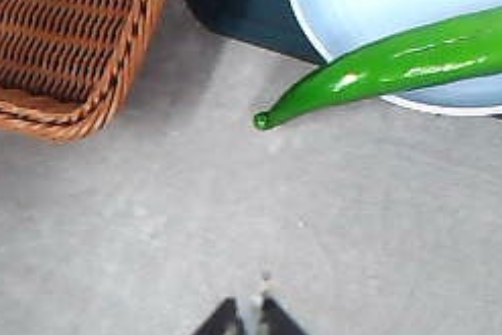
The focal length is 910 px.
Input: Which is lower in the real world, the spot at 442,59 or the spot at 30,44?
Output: The spot at 30,44
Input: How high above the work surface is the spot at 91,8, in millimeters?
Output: 16 mm
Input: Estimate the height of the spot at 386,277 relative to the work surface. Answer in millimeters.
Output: 0 mm
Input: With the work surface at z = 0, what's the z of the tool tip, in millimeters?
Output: 315 mm
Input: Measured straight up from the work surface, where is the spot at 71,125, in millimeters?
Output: 67 mm
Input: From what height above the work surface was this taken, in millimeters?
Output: 444 mm
